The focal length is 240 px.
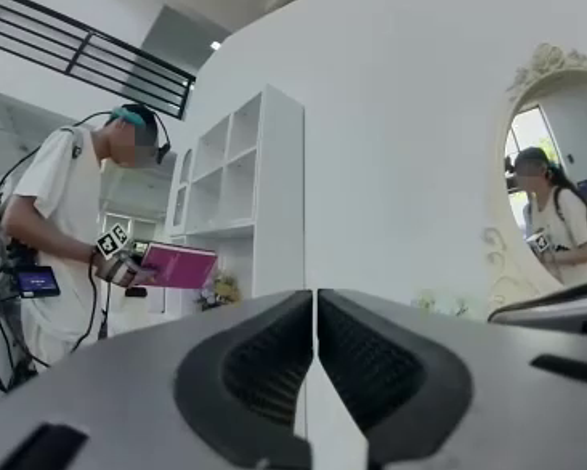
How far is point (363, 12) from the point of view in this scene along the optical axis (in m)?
0.85

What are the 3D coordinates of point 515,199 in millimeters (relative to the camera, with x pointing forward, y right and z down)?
(477, 567, -56)

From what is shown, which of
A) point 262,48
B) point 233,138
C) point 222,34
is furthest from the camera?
point 222,34

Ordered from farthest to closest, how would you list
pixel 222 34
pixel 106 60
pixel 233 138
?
1. pixel 222 34
2. pixel 106 60
3. pixel 233 138

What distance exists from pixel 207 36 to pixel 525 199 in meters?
5.04

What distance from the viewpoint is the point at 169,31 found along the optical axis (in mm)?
2879

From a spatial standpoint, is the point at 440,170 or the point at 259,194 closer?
the point at 440,170

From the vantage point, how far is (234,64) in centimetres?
193.0

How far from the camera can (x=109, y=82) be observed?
7.466 feet

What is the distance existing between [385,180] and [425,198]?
0.16m

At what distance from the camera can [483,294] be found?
531 mm

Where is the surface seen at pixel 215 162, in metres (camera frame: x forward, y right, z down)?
(1.295, -0.448, -0.393)

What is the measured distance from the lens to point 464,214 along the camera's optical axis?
0.58 m

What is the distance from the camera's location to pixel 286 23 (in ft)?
4.51

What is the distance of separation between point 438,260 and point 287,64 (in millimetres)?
1404

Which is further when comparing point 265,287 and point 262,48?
point 262,48

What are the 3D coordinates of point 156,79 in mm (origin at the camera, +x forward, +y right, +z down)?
(2678, -2002, -2058)

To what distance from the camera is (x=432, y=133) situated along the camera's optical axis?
643mm

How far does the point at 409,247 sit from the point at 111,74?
12.279ft

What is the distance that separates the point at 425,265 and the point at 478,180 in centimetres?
28.6

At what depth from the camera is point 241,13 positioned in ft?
11.20

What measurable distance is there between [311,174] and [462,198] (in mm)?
625

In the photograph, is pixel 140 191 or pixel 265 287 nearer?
pixel 265 287
